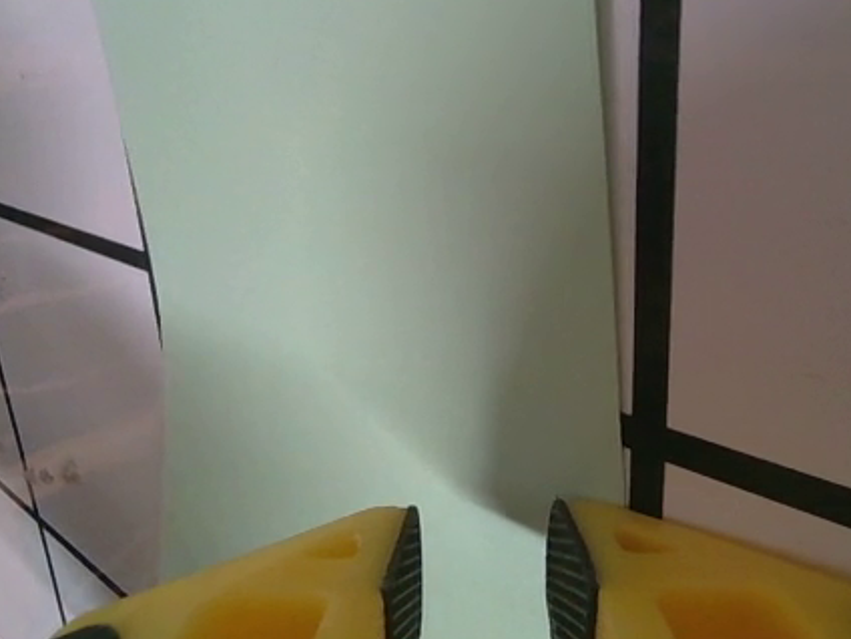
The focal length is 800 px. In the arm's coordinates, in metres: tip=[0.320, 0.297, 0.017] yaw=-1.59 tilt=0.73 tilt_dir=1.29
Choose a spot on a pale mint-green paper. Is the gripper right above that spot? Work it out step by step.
Pale mint-green paper: pixel (350, 47)
Going straight down, the gripper lands at: (522, 520)
Gap right in the picture ≈ -0.024 m
Gap up in the picture ≈ 0.057 m
Picture right, in the arm's axes = (cos(yaw), sin(yaw)) = (cos(-1.59), sin(-1.59)) = (-0.019, -1.000)
Picture up, in the arm's axes = (-sin(yaw), cos(yaw)) = (1.000, -0.019)
Move = gap right × picture right + gap up × picture up = -0.024 × (-0.019, -1.000) + 0.057 × (1.000, -0.019) = (0.057, 0.023) m
Goal = tip + move = (0.320, 0.297) + (0.057, 0.023) = (0.377, 0.320) m
Distance to move = √(0.057² + 0.023²) = 0.061 m
Lined up (within 0.02 m)? 0.061 ≥ 0.02, so no
